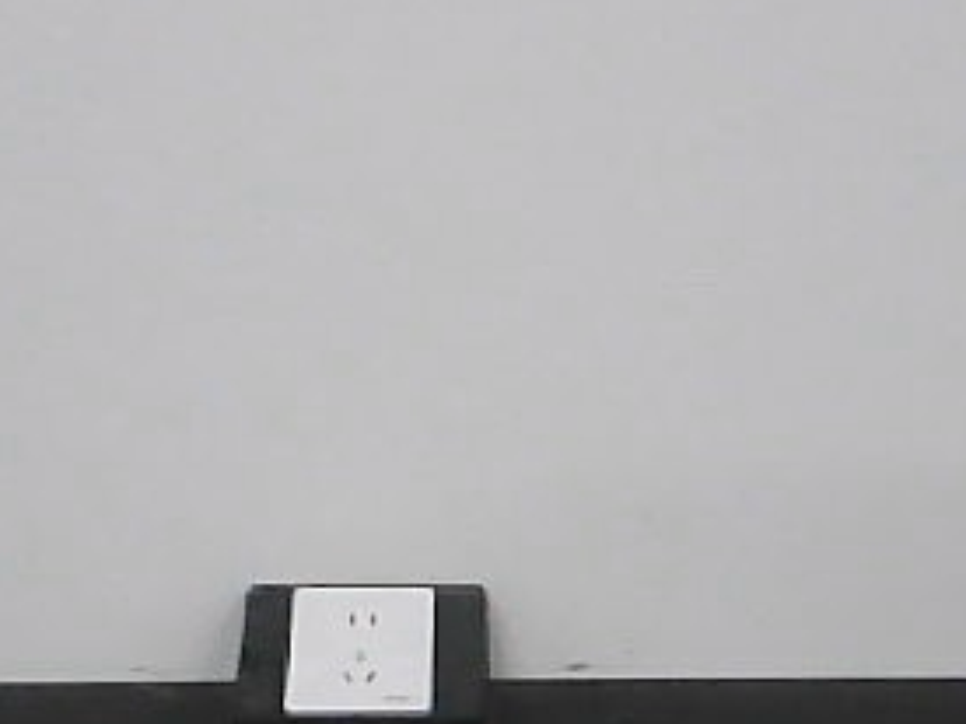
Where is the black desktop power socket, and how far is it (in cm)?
(323, 666), 101.6 cm
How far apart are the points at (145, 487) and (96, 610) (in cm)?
9.1
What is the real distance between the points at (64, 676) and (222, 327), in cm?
25.5
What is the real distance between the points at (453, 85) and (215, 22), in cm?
13.1
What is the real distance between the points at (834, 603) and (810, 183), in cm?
26.4
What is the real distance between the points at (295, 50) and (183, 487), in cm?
26.6
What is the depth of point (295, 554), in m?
1.058
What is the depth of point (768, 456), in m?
1.035
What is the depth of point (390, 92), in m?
0.944
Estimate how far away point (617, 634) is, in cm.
108.8
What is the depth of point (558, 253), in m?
0.986
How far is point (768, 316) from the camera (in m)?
1.000
